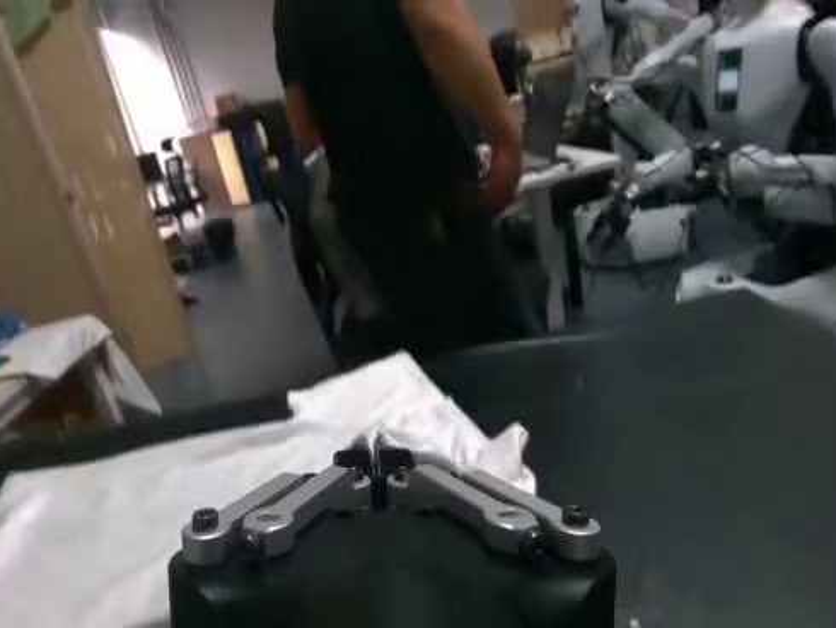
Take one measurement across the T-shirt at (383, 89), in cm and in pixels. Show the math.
Actual size ~ 23.0 cm
Edge pixels: (316, 120), (427, 69)
Size in the image = sqrt((427 - 316)**2 + (120 - 69)**2) = 122 px
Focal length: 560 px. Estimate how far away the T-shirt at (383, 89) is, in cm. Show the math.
Distance = focal length * actual size / size in the image = 560 * 23.0 / 122 = 105.6 cm
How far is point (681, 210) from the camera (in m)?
2.585
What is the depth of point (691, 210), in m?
2.604
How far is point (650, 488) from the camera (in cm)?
42.8
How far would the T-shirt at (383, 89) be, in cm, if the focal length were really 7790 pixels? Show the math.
Distance = focal length * actual size / size in the image = 7790 * 23.0 / 122 = 1468.6 cm
